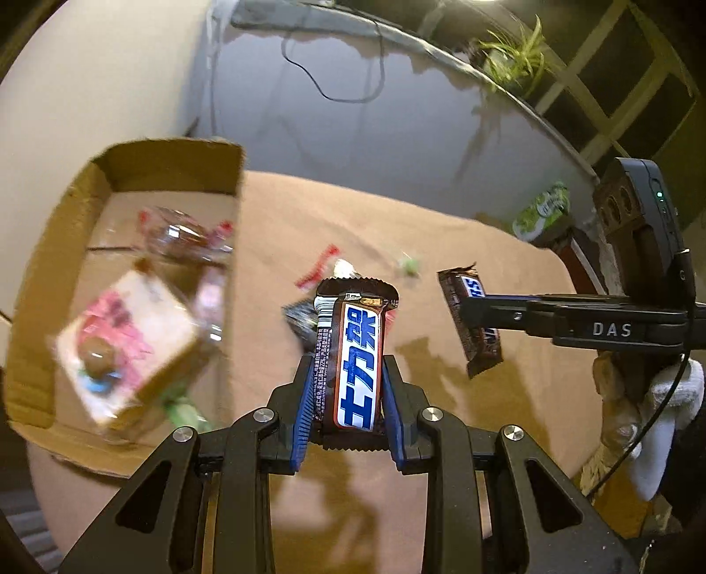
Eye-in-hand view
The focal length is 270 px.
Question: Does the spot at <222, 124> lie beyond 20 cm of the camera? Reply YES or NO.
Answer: YES.

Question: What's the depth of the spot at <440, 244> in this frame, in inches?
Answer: 12.6 in or so.

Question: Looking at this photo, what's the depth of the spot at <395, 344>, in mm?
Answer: It's 234 mm away.

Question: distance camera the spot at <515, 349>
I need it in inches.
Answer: Maybe 11.2 in.

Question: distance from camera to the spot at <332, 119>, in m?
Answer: Maybe 0.563 m.

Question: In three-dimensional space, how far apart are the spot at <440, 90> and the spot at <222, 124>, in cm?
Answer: Best guess: 53.7 cm.

